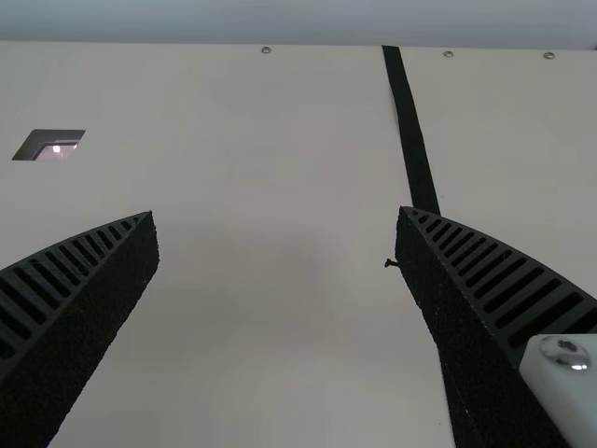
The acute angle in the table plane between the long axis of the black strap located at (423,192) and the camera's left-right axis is 88°.
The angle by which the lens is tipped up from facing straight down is 37°.
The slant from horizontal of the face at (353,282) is 0°.
